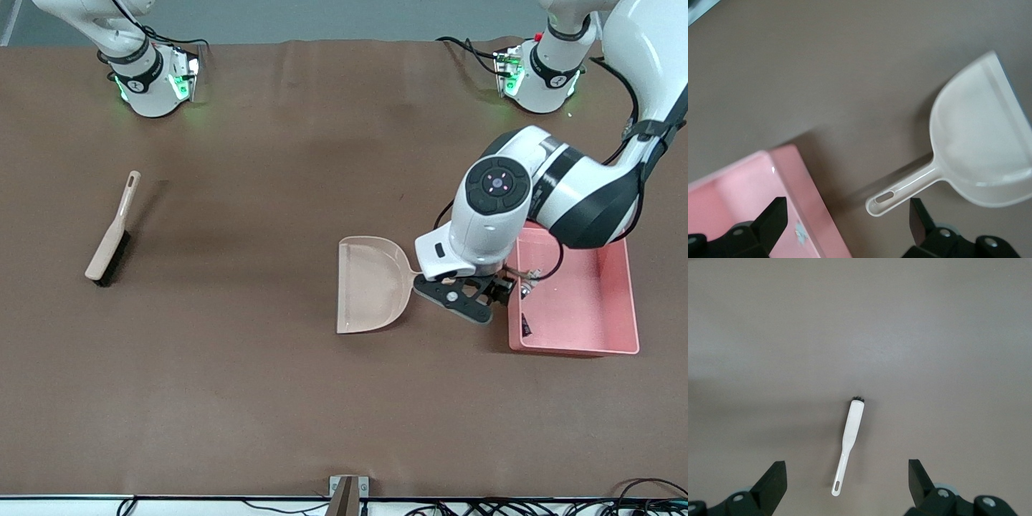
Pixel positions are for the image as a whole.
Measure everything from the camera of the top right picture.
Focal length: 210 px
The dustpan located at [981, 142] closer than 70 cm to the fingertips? Yes
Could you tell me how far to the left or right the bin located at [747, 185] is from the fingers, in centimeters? Left: 23.3 cm
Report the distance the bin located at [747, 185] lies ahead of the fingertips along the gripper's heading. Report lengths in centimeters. ~27.1 cm
